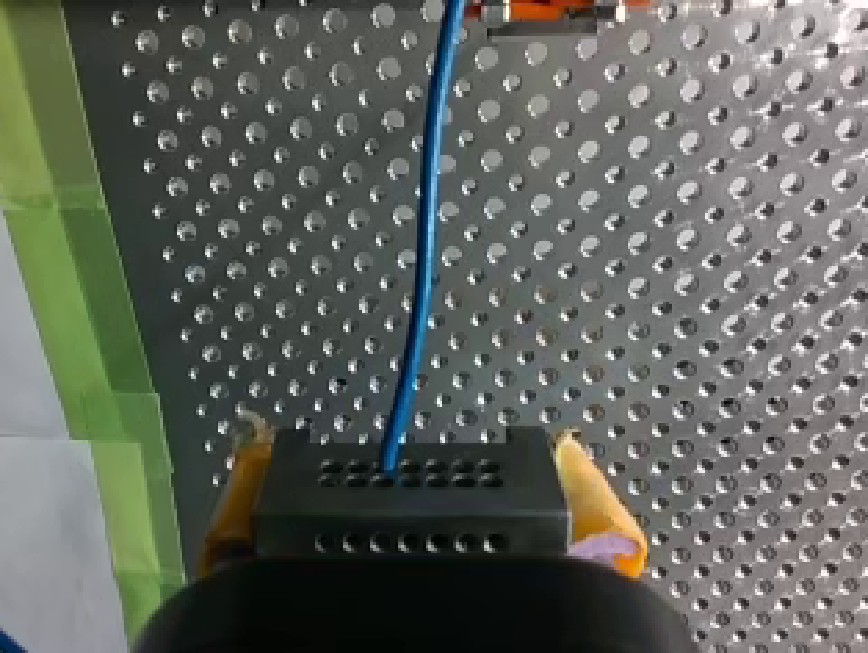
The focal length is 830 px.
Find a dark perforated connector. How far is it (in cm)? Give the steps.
Pixel: (410, 524)
Edges: (260, 494), (561, 490)
Span in pixels = √((561 − 260)² + (494 − 490)²) = 301 px
True span ≈ 4.3 cm
Distance from the camera = focal length × true span / span in pixels = 830 × 4.3 / 301 = 11.9 cm
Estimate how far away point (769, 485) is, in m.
0.397
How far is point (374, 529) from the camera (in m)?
0.113
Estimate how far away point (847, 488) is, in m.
0.391
